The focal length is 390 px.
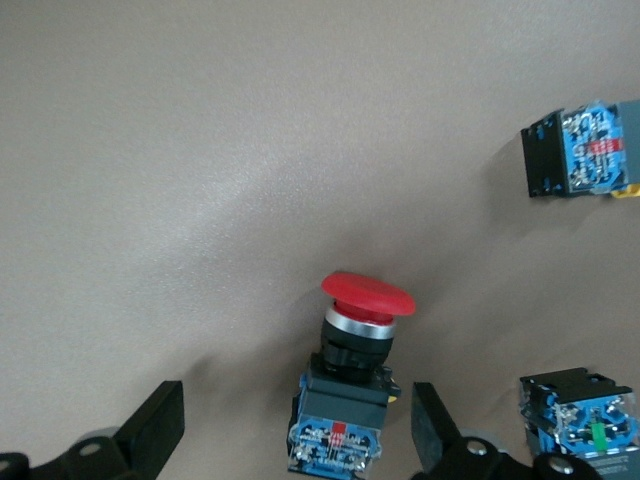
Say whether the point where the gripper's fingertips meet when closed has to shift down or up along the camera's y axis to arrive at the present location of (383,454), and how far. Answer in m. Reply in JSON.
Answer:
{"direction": "down", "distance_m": 0.036}

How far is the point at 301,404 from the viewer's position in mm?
151

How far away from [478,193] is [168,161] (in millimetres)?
140

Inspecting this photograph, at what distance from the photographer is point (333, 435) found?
148 millimetres

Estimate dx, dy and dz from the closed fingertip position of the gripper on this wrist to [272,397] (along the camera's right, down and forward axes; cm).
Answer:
(-1.3, 0.7, 1.1)

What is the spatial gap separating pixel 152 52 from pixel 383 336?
154mm

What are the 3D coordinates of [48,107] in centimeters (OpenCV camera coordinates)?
(-11.8, -5.9, 16.5)

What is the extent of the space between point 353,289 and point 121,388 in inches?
4.50

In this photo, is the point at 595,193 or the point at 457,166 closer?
the point at 595,193

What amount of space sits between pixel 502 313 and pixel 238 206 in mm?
131

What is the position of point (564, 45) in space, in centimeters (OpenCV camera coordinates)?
(11.2, -9.2, 17.7)

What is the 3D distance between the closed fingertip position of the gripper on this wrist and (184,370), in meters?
0.05

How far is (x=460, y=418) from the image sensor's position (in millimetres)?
181

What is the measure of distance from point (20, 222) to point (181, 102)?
87mm

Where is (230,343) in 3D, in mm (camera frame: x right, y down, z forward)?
(-41, 44, 173)

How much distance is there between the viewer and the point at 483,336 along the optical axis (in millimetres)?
180

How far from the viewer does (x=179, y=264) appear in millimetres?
170

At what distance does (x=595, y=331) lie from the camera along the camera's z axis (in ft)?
0.60

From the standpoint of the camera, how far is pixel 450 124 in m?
0.18

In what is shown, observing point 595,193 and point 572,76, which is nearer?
point 595,193

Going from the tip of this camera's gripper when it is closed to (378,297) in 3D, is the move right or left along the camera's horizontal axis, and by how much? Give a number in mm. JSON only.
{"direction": "right", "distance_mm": 31}

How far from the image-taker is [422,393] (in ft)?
0.46

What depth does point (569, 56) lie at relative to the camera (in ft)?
0.58

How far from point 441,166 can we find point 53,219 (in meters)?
0.17
